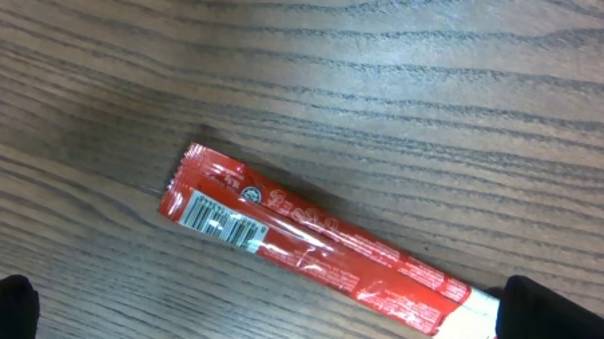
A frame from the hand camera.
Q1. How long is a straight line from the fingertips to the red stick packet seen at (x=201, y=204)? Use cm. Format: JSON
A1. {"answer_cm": 7.8}

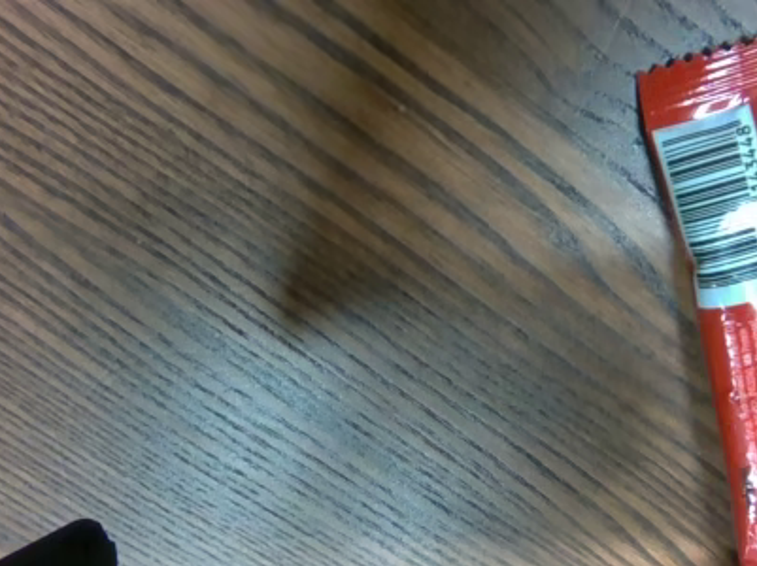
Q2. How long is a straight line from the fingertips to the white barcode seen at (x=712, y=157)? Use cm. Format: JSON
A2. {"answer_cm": 8.2}

